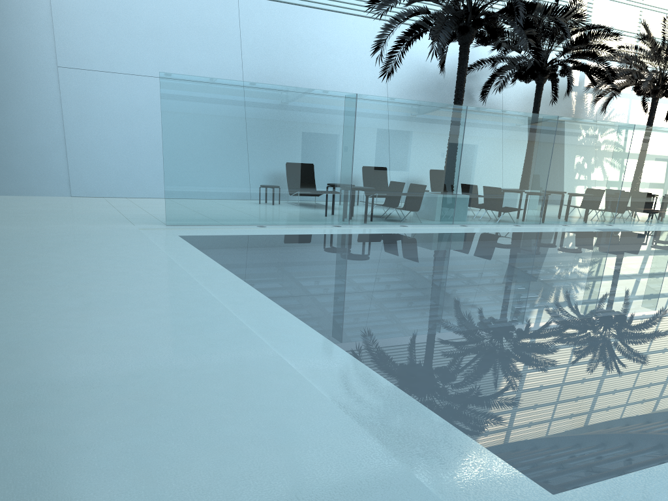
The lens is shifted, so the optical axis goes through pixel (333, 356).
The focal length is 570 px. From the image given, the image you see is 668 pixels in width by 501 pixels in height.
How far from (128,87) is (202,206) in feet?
23.2

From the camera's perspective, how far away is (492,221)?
1424cm

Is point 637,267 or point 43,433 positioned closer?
point 43,433

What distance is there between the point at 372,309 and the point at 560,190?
36.9 ft

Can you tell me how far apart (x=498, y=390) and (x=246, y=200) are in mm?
8601

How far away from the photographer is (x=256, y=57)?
1700 centimetres

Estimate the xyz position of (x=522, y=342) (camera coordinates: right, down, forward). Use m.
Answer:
(1.69, -0.13, 5.10)

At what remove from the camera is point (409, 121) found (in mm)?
12366

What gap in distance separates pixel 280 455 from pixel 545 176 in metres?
13.9

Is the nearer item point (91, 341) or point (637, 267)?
point (91, 341)

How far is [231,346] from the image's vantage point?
4425 mm

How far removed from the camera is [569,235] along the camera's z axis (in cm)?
1342

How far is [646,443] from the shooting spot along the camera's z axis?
10.9 ft

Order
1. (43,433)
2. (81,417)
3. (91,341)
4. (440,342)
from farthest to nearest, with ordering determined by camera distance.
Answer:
(440,342)
(91,341)
(81,417)
(43,433)

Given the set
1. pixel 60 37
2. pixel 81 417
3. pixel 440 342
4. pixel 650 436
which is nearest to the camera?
pixel 81 417

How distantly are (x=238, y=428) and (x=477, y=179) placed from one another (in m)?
12.1

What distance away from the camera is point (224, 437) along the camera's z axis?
303 cm

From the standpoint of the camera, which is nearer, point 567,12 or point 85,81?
point 567,12

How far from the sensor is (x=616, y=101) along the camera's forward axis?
23774 mm

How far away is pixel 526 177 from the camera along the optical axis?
14273 millimetres

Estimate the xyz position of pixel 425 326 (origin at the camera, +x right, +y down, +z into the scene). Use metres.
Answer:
(0.87, -0.28, 5.41)

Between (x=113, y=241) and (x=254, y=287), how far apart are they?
3517mm

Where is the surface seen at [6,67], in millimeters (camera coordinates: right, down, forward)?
(-8229, -7265, 14305)
